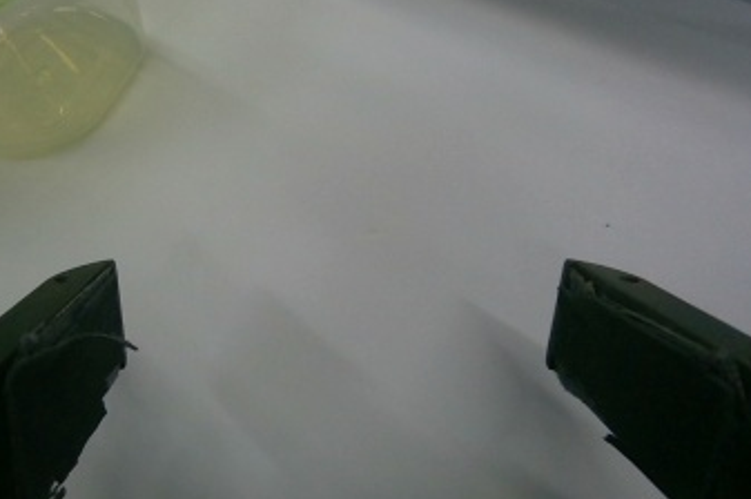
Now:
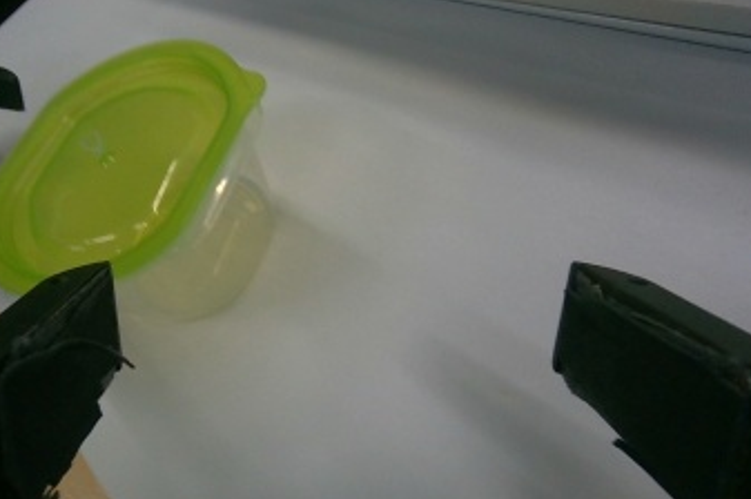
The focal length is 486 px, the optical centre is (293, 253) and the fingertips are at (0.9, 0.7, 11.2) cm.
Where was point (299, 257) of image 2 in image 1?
[168, 100]
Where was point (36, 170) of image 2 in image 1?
out of view
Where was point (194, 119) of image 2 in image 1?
out of view
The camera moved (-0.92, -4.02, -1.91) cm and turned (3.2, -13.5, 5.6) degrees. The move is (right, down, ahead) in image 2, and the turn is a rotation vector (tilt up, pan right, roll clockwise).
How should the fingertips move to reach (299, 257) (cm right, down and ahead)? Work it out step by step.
In image 1: (168, 100)
Lens distortion: small
With the camera's turn undone = (168, 100) rotated by (-3.2, 13.5, -5.6) degrees = (274, 141)
Disparity in y = 141 - 257 = -116 px
Pixels from centre = 141 - 253 = -112 px
Depth = (focal length * move down - pixels from centre * move ahead) / disparity = (486 * (-4.02) - (-112) * (-1.91)) / (-116) = (-1953.72 - 213.92) / (-116) = -2167.64 / (-116) = 18.7 cm
Right of the camera = (x - centre x) * depth / focal length = (299 - 293) * 18.7 / 486 = 0.2 cm
Down from the camera = (y - centre y) * depth / focal length = (257 - 253) * 18.7 / 486 = 0.2 cm
Offset = (right, down, depth) - fingertips = (0.2, 0.2, 18.7) - (0.9, 0.7, 11.2) = (-0.7, -0.5, 7.5) cm
Between the fingers? no
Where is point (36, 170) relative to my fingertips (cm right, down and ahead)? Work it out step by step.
In image 1: out of view, so can't triangulate
Depth: about 17.8 cm
Right of the camera = (x - centre x) * depth / focal length = (36 - 293) * 17.8 / 486 = -9.4 cm
Down from the camera = (y - centre y) * depth / focal length = (170 - 253) * 17.8 / 486 = -3.0 cm
Offset = (right, down, depth) - fingertips = (-9.4, -3.0, 17.8) - (0.9, 0.7, 11.2) = (-10.3, -3.7, 6.6) cm
Between the fingers? no
